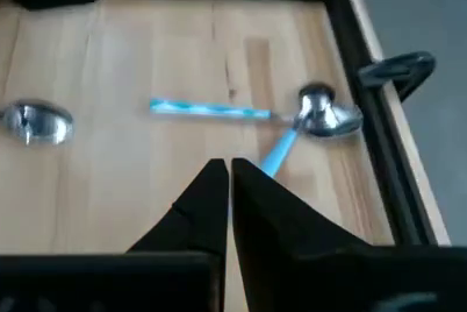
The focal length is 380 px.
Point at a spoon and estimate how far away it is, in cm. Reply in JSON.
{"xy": [33, 119], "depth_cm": 29.8}
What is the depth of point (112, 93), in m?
0.32
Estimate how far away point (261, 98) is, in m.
0.34
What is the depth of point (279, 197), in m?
0.08
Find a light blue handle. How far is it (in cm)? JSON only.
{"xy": [167, 107], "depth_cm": 31.7}
